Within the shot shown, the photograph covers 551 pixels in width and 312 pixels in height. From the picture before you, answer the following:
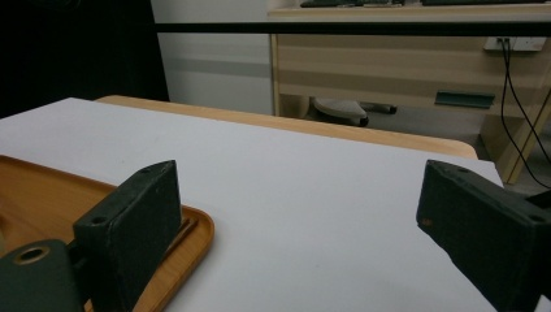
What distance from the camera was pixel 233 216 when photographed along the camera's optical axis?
0.272 m

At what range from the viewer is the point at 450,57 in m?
1.135

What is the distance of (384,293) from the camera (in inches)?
7.68

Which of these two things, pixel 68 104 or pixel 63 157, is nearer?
pixel 63 157

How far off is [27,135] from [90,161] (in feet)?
0.613

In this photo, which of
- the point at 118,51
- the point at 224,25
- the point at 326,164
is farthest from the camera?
the point at 118,51

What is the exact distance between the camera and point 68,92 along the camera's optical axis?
1.240m

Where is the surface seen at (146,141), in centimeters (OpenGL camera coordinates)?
(-19.4, 2.2, -42.5)

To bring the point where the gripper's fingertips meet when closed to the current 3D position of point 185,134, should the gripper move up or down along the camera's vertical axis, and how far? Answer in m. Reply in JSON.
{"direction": "up", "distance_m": 0.040}

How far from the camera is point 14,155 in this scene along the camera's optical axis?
0.402 m

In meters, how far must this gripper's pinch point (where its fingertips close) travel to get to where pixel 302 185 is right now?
0.203

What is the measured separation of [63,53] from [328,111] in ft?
4.769

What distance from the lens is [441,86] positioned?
1204 mm

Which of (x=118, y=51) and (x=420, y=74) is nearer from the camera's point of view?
(x=420, y=74)

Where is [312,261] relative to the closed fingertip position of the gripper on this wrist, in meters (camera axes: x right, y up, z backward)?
(0.021, -0.077, -0.109)

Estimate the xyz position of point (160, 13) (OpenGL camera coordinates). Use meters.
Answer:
(-0.643, 0.799, -1.577)

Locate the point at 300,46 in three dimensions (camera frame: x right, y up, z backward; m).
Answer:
(0.127, 0.533, -1.369)

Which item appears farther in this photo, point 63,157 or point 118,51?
point 118,51

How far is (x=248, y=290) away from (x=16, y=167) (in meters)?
0.360

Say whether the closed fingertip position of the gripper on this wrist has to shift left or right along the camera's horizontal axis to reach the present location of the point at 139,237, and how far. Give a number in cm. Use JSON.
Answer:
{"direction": "left", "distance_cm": 4.3}

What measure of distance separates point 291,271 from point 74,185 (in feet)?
0.886

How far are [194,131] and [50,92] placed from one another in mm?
1110

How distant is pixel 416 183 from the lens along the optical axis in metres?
0.306

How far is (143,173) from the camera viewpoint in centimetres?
8.5

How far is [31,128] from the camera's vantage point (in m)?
0.492

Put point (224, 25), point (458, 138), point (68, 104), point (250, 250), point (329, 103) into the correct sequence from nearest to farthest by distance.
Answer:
point (250, 250), point (68, 104), point (224, 25), point (458, 138), point (329, 103)

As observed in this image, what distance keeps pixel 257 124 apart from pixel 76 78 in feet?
3.845
